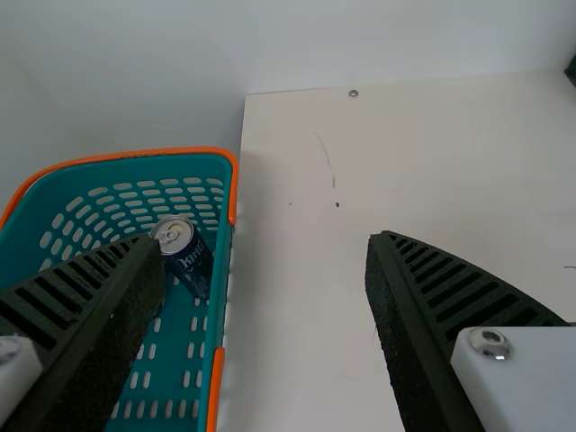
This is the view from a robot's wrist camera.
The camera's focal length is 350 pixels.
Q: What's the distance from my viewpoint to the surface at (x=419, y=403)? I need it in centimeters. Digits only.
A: 7.2
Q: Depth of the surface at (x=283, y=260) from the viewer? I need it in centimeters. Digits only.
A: 39.8
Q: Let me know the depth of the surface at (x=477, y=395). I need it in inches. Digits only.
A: 2.4
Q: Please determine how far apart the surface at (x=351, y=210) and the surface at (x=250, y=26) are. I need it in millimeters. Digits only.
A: 283
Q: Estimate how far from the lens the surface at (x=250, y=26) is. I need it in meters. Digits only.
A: 0.473
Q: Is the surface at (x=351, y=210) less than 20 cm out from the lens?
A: No
